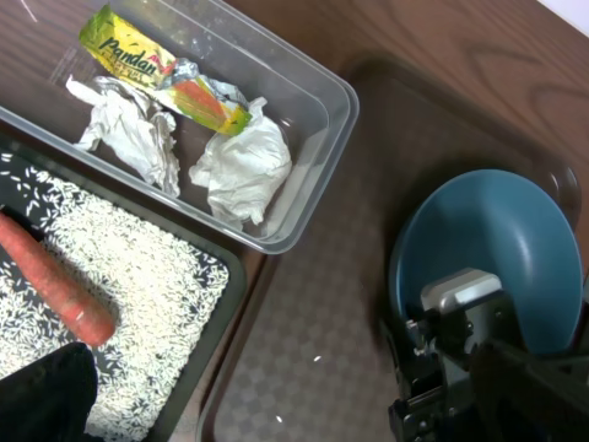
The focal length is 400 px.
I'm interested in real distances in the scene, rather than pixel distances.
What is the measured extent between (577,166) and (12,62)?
0.576m

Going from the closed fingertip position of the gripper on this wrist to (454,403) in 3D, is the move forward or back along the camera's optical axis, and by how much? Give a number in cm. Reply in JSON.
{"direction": "forward", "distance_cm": 15.1}

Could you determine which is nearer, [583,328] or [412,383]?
[412,383]

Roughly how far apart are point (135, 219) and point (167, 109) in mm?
94

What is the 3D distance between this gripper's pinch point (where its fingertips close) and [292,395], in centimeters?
28.5

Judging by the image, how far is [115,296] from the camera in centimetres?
31.5

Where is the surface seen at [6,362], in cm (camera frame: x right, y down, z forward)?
(-21.7, 10.7, 29.0)

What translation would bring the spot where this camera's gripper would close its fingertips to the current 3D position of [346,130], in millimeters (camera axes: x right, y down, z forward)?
(40, -96, 184)

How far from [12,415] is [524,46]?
0.547 m

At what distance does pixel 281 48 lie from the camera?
0.888ft

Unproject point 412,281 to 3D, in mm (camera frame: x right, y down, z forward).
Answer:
(112, 58, 381)

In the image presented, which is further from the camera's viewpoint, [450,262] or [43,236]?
[450,262]

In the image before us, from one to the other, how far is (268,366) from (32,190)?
240mm

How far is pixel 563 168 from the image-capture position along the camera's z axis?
44.7 cm

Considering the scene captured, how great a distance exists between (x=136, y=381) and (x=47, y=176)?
178 mm

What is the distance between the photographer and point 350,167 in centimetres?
38.3

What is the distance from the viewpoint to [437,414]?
252 mm

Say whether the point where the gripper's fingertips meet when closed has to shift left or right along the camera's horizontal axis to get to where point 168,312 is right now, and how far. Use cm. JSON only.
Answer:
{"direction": "left", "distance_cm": 10.0}

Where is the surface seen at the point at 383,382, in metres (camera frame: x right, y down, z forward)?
(0.084, 0.153, 0.379)

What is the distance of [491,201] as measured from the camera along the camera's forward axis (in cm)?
40.1

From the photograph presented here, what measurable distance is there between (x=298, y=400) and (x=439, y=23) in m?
0.404

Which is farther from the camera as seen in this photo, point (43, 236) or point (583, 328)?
point (583, 328)

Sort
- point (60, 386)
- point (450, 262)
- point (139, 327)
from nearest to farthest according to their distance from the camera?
1. point (60, 386)
2. point (139, 327)
3. point (450, 262)

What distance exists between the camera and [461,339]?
230 millimetres

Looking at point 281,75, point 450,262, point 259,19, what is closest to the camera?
point 281,75

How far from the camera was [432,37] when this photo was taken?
0.420 meters

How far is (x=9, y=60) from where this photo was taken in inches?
12.01
